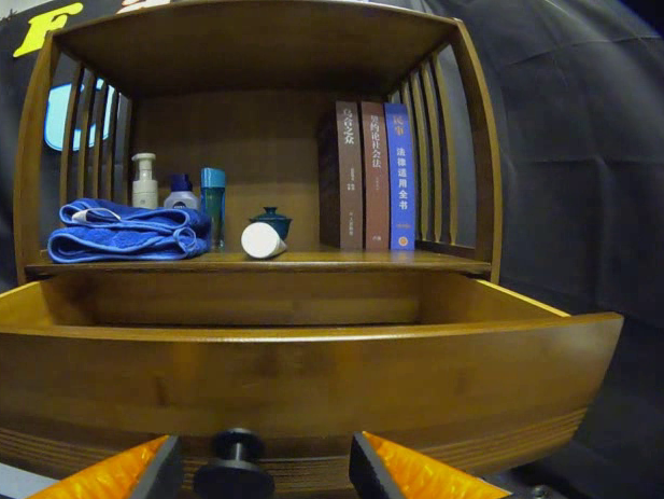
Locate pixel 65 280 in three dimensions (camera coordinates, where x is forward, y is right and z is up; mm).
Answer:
(322, -305, -31)

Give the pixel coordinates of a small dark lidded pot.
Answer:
[272, 219]

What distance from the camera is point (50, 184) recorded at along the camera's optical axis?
79.6 cm

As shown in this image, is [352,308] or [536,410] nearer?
[536,410]

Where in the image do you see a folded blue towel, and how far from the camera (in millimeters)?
(128, 231), 335 millimeters

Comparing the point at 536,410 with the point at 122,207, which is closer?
the point at 536,410

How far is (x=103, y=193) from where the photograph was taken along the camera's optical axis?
0.506 m

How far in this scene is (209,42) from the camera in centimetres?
42.5

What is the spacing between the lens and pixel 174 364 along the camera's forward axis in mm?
138

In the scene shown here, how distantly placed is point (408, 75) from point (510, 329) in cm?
57.6

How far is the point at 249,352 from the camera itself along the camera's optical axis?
14.4 cm

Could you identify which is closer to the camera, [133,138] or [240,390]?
[240,390]

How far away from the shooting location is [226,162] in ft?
2.120

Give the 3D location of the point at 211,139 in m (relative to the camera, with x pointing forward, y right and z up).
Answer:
(0.639, -0.225, 0.256)

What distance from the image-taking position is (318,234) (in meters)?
0.680

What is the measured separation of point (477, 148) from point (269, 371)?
1.234 feet

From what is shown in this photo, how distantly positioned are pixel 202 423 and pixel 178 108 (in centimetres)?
69.5

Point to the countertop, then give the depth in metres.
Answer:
[324, 262], 0.344 metres

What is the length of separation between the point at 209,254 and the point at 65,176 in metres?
0.246

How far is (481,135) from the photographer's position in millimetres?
374
